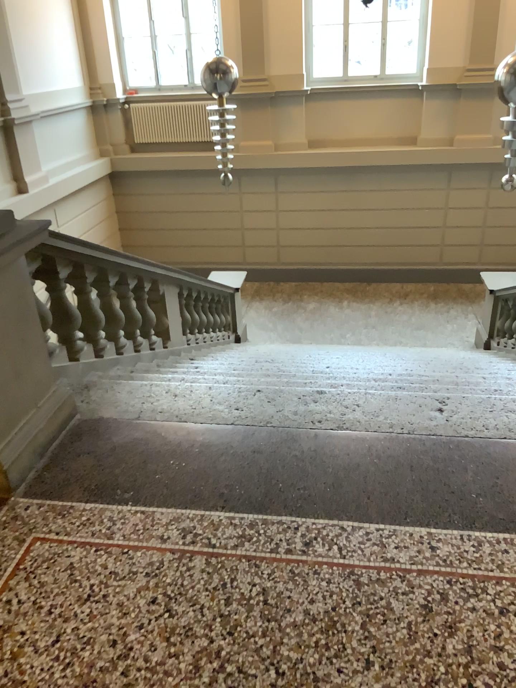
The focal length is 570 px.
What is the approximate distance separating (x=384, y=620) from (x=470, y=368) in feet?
6.50

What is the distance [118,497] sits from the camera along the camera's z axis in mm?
2131

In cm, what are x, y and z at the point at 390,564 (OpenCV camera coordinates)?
(42, 71, 180)

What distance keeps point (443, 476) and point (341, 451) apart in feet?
1.31

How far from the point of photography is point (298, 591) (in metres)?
1.73

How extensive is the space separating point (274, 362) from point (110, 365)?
3.17 feet

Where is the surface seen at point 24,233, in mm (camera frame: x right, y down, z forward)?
(-896, -396, 2215)

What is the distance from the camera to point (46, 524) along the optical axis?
202 centimetres

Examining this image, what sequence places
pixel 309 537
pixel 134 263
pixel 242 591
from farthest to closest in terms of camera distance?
1. pixel 134 263
2. pixel 309 537
3. pixel 242 591

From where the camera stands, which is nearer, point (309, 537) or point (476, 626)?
point (476, 626)

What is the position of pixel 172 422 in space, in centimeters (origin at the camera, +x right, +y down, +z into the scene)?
(-38, 38, 257)

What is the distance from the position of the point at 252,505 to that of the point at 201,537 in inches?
8.9

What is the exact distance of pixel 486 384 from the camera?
296 centimetres

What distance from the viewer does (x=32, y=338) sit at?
235cm

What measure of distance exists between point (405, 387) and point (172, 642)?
69.7 inches

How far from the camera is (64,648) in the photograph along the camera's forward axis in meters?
1.61

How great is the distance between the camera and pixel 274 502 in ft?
6.81

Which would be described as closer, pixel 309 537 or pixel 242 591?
pixel 242 591

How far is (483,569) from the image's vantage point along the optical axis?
5.82 feet

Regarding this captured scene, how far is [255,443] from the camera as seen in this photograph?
94.7 inches

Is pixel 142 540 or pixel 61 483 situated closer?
pixel 142 540

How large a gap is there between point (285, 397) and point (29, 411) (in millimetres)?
1155

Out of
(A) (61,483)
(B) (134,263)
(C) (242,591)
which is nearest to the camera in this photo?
(C) (242,591)
